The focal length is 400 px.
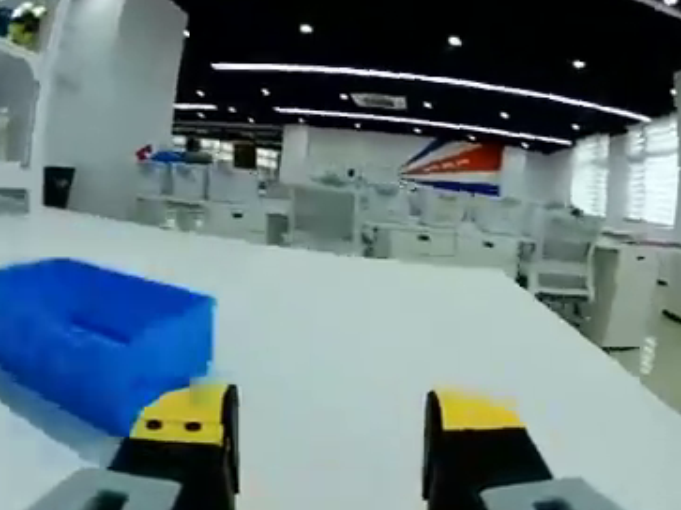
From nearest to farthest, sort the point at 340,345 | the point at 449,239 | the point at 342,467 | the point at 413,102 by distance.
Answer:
the point at 342,467, the point at 340,345, the point at 449,239, the point at 413,102

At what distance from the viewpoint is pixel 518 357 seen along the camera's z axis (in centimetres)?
48.4

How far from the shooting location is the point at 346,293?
745 mm

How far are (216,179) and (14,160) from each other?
66.36 inches

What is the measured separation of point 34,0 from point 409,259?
2.39 metres

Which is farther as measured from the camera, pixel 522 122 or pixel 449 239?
pixel 522 122

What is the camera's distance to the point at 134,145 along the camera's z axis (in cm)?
293.8

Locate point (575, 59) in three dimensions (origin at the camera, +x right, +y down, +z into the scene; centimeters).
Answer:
(275.2, -214.7, 356.8)

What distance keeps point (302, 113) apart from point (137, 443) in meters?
5.14

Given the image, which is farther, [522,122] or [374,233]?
[522,122]

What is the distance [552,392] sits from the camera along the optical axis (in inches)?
14.94

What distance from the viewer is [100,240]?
0.85 meters

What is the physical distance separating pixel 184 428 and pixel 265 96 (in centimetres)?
526.2

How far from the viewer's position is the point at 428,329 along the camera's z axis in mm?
586

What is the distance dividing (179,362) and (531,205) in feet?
8.26

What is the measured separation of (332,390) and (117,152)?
3.08 m

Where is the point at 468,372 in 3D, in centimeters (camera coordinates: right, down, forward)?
(15.0, 14.2, 43.9)

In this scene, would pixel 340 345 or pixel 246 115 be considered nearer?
pixel 340 345

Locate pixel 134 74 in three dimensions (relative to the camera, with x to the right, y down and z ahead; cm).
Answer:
(-174.0, -146.5, 273.1)

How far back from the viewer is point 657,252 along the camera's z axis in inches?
86.26

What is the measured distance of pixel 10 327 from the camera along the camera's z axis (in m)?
0.24

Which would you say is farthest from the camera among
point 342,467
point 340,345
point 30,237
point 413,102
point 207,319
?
point 413,102

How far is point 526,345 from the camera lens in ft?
1.72
